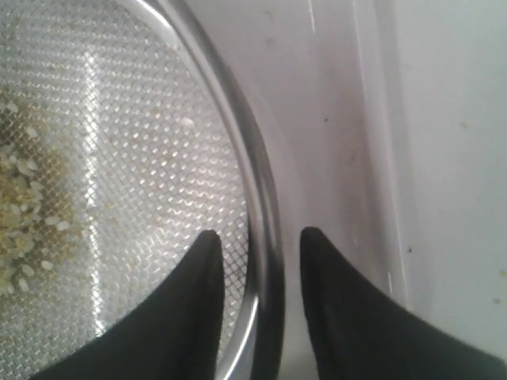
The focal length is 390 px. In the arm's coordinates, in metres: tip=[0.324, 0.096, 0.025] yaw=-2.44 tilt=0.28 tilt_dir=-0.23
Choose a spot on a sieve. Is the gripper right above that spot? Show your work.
Sieve: pixel (125, 108)
Where the gripper would land: (264, 263)
Error right in the image ~ -0.049 m
Error up in the image ~ 0.053 m
Image right, in the arm's axes = (cos(yaw), sin(yaw)) = (cos(-2.44), sin(-2.44)) = (-0.764, -0.645)
Image up, in the arm's axes = (-sin(yaw), cos(yaw)) = (0.645, -0.764)
Move = error right * image right + error up * image up = -0.049 * (-0.764, -0.645) + 0.053 * (0.645, -0.764) = (0.072, -0.009) m
New position = tip + move = (0.324, 0.096) + (0.072, -0.009) = (0.396, 0.087) m
Length of the move = sqrt(0.072**2 + (-0.009)**2) = 0.073 m
Lined up (within 0.02 m)? 0.073 >= 0.02, so no
